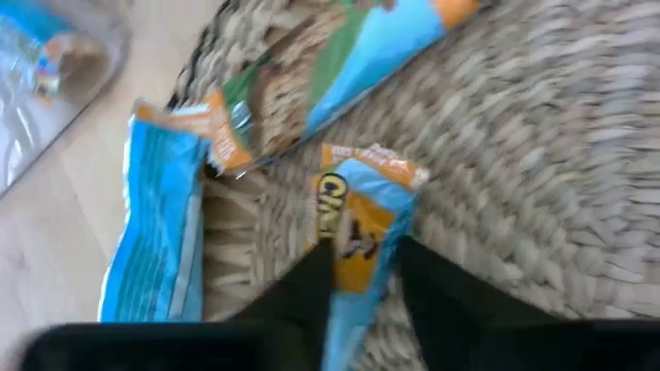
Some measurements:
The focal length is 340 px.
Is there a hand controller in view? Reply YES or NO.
NO
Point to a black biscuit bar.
I can't see the black biscuit bar here.
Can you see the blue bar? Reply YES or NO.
YES
